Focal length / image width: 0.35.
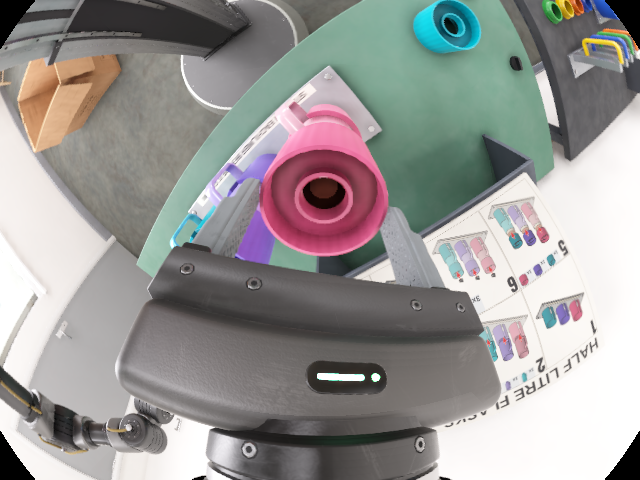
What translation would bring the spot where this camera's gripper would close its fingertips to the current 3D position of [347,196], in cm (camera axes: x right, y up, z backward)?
(1.7, 0.7, -0.7)

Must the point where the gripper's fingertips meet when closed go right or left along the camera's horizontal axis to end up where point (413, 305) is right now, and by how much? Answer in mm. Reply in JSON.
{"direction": "right", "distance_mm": 27}

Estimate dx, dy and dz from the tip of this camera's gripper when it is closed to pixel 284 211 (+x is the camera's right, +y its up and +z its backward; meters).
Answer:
(-0.031, -0.001, -0.027)

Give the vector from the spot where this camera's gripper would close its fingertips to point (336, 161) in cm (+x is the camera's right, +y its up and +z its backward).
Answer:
(0.9, 3.0, 0.1)

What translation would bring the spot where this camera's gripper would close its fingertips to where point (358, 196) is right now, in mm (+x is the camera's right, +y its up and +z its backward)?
(27, 9, -16)

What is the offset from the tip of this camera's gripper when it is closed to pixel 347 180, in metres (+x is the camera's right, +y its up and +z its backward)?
(0.017, 0.018, -0.004)

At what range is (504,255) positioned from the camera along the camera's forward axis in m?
0.237

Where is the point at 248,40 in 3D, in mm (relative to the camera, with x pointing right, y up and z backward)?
(-257, 718, -552)

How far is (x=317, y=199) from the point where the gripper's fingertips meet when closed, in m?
0.040

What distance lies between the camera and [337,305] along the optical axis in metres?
0.060

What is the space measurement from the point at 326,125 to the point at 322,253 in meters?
0.104

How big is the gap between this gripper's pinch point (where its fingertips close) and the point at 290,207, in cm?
3.6

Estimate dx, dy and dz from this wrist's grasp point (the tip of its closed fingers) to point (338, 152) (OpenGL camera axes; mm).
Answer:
(10, 35, 6)

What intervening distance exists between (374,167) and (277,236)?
3.37 inches

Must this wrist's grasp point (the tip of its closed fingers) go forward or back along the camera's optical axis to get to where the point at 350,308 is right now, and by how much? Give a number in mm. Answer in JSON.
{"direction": "back", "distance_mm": 91}

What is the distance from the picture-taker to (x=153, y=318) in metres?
0.042

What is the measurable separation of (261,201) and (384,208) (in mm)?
83

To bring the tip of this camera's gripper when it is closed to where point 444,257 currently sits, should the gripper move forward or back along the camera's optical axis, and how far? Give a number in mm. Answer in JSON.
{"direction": "forward", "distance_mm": 141}

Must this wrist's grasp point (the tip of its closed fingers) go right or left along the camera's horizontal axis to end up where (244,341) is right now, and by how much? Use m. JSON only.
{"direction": "left", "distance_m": 0.020}

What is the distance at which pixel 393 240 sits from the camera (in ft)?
0.435
